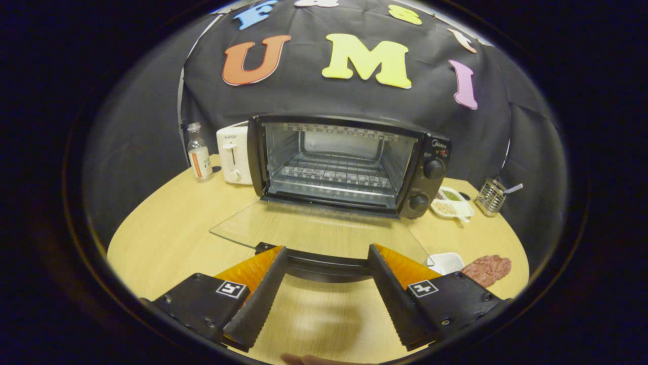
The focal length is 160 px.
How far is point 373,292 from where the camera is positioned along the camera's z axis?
0.170 meters

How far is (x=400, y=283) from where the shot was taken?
0.246ft

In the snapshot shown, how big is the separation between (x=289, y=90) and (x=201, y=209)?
0.542 metres

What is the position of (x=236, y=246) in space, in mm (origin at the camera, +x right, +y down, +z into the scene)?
(-151, 115, 219)

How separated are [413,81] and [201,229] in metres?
0.854

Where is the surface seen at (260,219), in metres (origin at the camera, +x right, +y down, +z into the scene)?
(-0.130, 0.075, 0.285)

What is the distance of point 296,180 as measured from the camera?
33.5 cm

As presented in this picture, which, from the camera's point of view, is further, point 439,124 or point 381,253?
point 439,124

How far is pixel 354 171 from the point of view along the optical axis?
39.3 cm

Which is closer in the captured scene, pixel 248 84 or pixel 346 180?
pixel 346 180

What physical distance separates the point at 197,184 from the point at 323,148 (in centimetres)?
41.1

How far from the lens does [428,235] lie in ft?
0.885

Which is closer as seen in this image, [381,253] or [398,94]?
[381,253]

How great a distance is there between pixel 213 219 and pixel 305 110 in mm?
510

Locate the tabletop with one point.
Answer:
[167,228]

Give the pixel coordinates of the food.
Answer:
[487,268]

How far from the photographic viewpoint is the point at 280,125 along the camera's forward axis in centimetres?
24.2

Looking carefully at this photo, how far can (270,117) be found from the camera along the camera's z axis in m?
0.233

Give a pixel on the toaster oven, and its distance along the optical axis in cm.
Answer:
(350, 165), 42.9 cm

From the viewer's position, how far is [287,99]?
1.715ft
